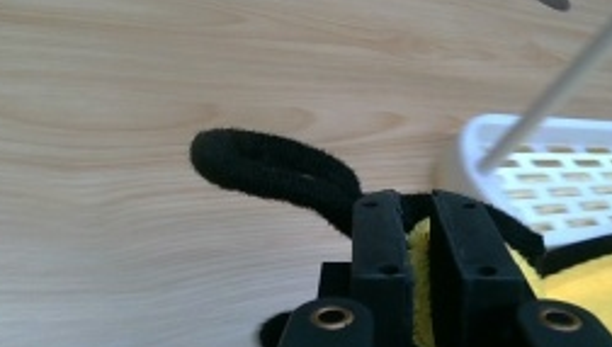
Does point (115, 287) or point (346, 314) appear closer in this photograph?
point (346, 314)

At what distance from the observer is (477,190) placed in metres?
0.209

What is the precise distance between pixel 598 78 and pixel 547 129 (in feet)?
0.474

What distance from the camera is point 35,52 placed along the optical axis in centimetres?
21.4

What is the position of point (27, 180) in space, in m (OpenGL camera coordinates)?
(-0.089, -0.003, -0.180)

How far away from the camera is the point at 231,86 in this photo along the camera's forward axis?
23.7 centimetres

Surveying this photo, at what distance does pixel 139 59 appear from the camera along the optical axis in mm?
229

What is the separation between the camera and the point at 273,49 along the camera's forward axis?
26.1 centimetres

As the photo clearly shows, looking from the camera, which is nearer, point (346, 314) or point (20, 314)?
point (346, 314)

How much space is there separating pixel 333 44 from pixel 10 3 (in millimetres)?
142

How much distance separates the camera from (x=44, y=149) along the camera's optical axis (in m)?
0.189

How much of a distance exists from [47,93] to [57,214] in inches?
2.08

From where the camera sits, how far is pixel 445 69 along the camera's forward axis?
0.989 feet

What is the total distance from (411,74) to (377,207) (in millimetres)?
206

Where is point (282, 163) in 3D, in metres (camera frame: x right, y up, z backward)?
(-0.004, 0.002, -0.103)

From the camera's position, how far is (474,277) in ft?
0.238

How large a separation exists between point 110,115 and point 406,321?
163 millimetres

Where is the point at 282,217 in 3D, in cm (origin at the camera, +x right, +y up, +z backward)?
(-0.8, -1.7, -20.1)

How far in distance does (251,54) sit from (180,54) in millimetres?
33

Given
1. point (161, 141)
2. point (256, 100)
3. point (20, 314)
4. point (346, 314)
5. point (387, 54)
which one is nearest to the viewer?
point (346, 314)

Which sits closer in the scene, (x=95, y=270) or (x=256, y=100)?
(x=95, y=270)

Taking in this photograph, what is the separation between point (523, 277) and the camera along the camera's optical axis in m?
0.072

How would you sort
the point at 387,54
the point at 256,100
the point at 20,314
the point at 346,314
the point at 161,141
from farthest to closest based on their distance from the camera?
the point at 387,54
the point at 256,100
the point at 161,141
the point at 20,314
the point at 346,314
